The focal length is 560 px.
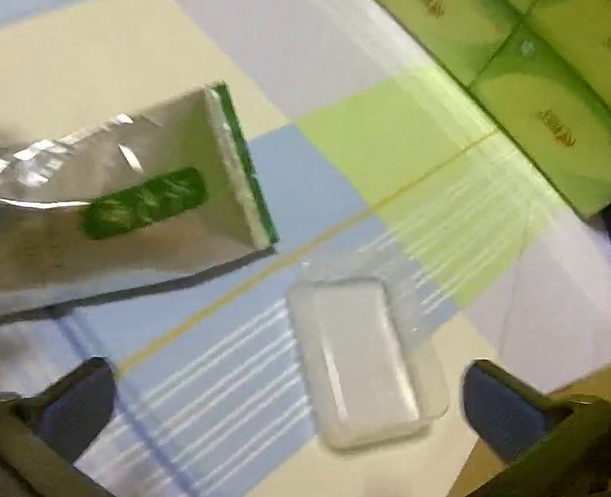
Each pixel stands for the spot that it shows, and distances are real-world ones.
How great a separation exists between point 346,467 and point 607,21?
291 millimetres

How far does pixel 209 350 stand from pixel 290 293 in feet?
0.161

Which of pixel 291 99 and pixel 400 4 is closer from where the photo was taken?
pixel 291 99

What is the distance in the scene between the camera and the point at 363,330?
274mm

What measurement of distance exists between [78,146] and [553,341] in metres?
0.276

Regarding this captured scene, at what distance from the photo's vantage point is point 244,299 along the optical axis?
0.855ft

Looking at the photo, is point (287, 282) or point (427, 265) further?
point (427, 265)

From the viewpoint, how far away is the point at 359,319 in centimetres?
27.6

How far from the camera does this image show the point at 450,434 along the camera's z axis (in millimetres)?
263

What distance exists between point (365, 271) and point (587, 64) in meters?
0.198

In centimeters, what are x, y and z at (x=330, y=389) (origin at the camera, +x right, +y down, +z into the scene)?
(1.2, 6.3, 25.3)

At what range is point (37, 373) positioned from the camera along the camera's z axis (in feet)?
0.688

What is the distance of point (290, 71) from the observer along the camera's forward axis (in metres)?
0.345

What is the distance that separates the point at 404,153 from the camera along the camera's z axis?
0.345 metres

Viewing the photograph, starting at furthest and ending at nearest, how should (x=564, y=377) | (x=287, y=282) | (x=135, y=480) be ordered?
(x=564, y=377) → (x=287, y=282) → (x=135, y=480)

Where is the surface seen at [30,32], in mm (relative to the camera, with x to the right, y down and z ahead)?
(-159, -124, 288)

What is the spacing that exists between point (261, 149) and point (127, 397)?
151 millimetres

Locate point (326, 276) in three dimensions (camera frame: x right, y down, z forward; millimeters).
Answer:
(10, 14, 282)

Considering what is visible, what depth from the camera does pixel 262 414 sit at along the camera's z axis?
237 mm

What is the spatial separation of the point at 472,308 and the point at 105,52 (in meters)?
0.251

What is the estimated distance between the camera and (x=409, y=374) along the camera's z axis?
0.271 m

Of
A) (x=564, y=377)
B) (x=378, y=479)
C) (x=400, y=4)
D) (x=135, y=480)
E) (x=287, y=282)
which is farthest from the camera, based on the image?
(x=400, y=4)

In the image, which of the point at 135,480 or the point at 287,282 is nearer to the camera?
the point at 135,480
